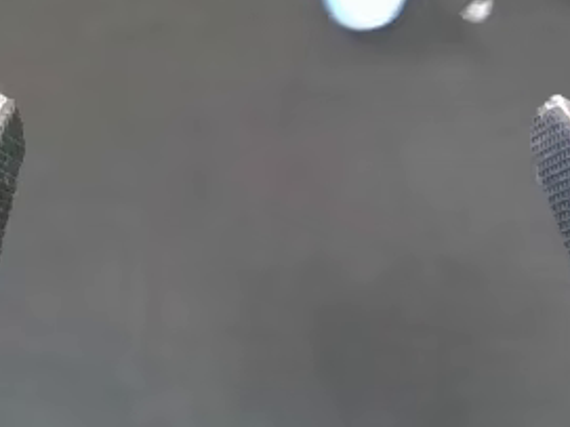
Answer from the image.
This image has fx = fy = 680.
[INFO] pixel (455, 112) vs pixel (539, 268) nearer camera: pixel (539, 268)
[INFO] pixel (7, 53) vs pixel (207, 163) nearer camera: pixel (207, 163)
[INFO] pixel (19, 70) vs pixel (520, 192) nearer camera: pixel (520, 192)
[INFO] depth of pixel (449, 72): 46.1 centimeters
